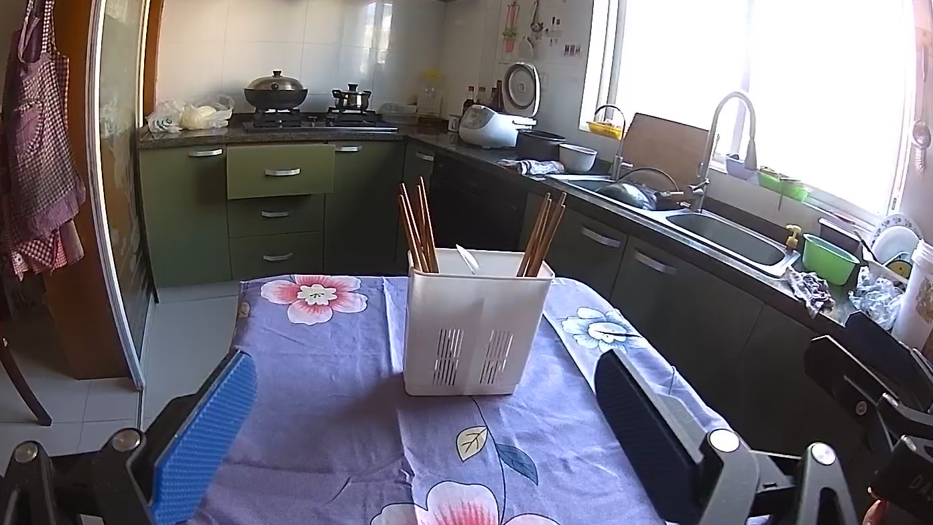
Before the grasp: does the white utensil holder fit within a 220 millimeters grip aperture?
yes
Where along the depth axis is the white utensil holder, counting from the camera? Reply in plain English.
The distance between the camera and the white utensil holder comes out to 410 millimeters.
